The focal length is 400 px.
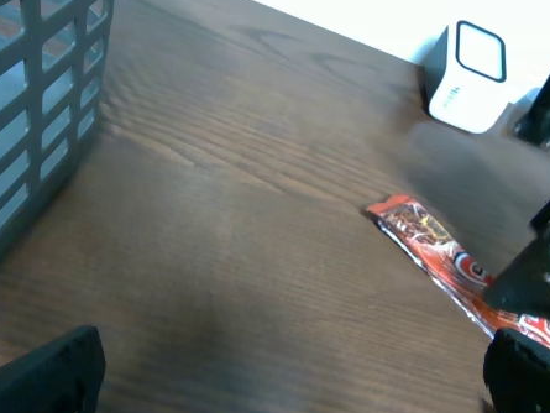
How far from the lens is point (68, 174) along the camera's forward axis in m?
0.26

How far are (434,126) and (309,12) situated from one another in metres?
0.23

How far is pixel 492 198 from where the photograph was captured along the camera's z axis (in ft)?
1.38

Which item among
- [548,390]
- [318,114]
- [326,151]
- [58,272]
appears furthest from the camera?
[318,114]

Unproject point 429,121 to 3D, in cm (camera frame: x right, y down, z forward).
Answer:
(19.0, -10.4, 48.6)

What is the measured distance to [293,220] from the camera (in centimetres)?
30.8

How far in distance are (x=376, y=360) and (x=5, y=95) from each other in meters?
0.24

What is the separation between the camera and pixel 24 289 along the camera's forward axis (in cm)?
21.4

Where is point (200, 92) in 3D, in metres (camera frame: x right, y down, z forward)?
(-0.068, -0.106, 0.374)

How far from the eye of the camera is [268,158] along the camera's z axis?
1.130 feet

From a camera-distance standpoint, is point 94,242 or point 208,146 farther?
point 208,146

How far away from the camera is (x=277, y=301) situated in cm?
25.8

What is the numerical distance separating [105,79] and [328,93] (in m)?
0.23

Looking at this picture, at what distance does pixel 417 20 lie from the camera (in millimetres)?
546

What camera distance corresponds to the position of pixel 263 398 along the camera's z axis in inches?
8.52

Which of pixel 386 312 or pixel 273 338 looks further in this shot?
pixel 386 312

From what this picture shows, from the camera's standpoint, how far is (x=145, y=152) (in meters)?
0.30

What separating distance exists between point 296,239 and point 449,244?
0.452ft

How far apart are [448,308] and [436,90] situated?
11.14 inches

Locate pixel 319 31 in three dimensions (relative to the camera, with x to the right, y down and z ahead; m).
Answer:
(0.062, -0.240, 0.549)

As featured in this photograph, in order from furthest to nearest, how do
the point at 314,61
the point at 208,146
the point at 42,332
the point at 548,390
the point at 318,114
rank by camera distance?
the point at 314,61 > the point at 318,114 > the point at 208,146 > the point at 42,332 > the point at 548,390

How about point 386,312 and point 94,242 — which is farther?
point 386,312

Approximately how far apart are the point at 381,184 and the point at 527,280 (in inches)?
6.15
